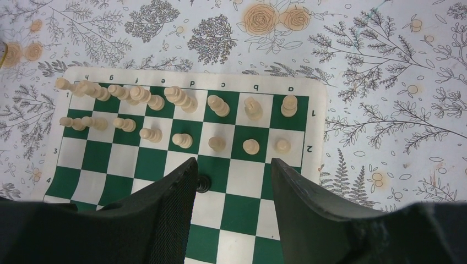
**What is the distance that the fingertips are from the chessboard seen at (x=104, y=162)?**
The gap between the jaw tips and the chessboard is about 8.2 in.

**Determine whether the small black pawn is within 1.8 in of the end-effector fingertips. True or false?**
false

